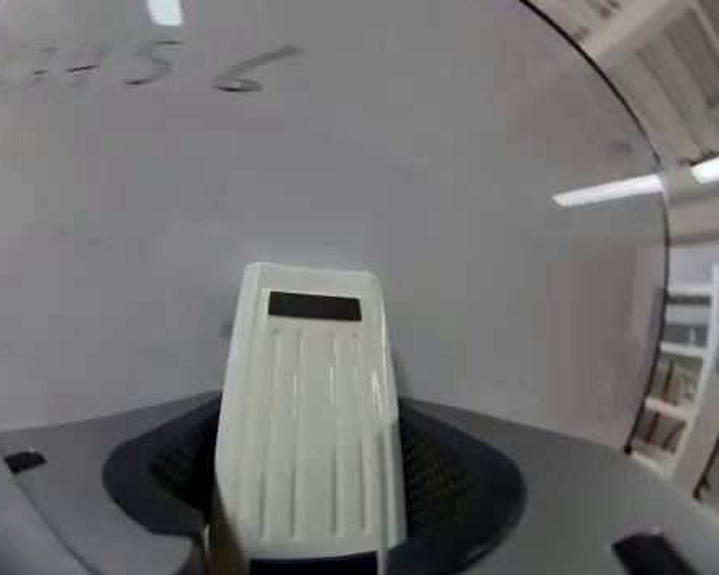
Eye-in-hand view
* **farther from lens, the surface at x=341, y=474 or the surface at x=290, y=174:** The surface at x=290, y=174
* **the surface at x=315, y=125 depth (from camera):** 0.10m
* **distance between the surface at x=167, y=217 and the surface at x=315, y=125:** 0.08m
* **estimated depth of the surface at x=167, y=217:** 0.08m
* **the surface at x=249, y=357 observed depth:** 0.08m
